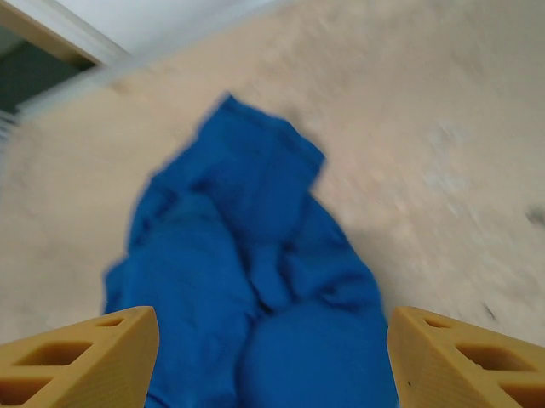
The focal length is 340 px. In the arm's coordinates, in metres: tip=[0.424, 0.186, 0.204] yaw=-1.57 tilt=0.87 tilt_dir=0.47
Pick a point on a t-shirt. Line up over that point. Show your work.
T-shirt: at (248, 280)
Spot straight below the gripper: (383, 310)
Gap right in the image ≈ -0.101 m
Gap up in the image ≈ 0.022 m
Image right, in the arm's axes = (cos(yaw), sin(yaw)) = (cos(-1.57), sin(-1.57)) = (0.001, -1.000)
Image up, in the arm's axes = (-sin(yaw), cos(yaw)) = (1.000, 0.001)
Move = gap right × image right + gap up × image up = -0.101 × (0.001, -1.000) + 0.022 × (1.000, 0.001) = (0.022, 0.101) m
New position = tip + move = (0.424, 0.186) + (0.022, 0.101) = (0.446, 0.287) m
Length of the move = √(0.022² + 0.101²) = 0.103 m
Lined up before the move (within 0.02 m)? 0.103 ≥ 0.02, so no
